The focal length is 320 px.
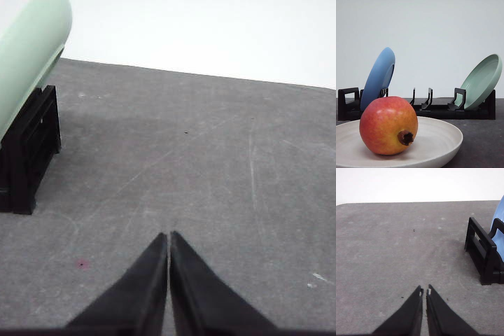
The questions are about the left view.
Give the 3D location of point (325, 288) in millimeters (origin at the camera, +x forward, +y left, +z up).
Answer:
(253, -125, -95)

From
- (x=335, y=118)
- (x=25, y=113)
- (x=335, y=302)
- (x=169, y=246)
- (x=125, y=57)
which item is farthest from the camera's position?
(x=125, y=57)

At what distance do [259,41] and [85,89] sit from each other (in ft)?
1.193

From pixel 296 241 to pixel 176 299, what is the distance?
8.98 inches

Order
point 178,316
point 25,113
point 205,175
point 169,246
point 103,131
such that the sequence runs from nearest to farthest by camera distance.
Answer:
point 178,316, point 169,246, point 25,113, point 205,175, point 103,131

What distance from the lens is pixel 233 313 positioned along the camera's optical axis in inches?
2.78

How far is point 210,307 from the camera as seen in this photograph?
73mm

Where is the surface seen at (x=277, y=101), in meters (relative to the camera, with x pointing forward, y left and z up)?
(0.600, -0.207, 0.125)

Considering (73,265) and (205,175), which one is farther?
(205,175)

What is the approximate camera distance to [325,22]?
0.621 metres

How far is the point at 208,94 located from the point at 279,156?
0.224 meters

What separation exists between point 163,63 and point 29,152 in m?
0.462

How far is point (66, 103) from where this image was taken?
486 mm

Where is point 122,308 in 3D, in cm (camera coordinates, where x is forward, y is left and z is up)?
(7.3, 1.0, -3.2)

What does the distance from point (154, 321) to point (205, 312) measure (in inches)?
0.73

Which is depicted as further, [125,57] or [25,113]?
[125,57]

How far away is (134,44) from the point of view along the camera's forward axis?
653mm

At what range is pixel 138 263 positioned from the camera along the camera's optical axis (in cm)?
9.6

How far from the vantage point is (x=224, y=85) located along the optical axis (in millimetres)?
648

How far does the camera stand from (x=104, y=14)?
62.4cm

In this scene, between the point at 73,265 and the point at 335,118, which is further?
the point at 335,118

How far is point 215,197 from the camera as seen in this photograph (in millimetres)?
333

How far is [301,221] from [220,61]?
0.446 metres
